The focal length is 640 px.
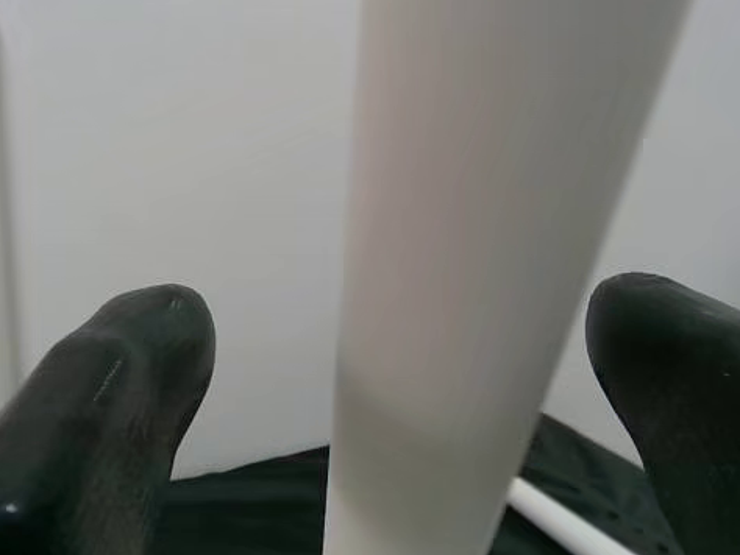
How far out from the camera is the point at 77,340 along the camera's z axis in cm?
7.2

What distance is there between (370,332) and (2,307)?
0.427 m

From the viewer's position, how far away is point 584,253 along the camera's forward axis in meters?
0.089

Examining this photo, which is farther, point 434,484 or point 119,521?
point 434,484

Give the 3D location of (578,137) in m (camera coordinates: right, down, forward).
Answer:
(0.024, -0.016, 0.072)

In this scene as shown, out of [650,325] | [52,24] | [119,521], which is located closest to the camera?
[119,521]

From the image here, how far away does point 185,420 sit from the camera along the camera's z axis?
0.086 meters

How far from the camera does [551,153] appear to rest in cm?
7.3

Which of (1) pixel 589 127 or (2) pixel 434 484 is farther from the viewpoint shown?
(2) pixel 434 484

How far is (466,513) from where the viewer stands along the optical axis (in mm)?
102

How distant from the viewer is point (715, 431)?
0.234 feet

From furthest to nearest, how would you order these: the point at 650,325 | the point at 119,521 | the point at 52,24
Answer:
the point at 52,24
the point at 650,325
the point at 119,521

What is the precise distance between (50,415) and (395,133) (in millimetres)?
48

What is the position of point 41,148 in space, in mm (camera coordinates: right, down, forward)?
(-219, -86, 413)

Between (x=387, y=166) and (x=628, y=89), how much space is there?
0.092 feet

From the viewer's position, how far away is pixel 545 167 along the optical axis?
0.243ft

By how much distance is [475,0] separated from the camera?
65 millimetres

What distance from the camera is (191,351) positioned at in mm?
87

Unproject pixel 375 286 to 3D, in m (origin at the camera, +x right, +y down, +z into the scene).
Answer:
(0.001, 0.001, 0.085)

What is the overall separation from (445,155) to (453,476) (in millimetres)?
51

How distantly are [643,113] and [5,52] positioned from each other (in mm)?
415
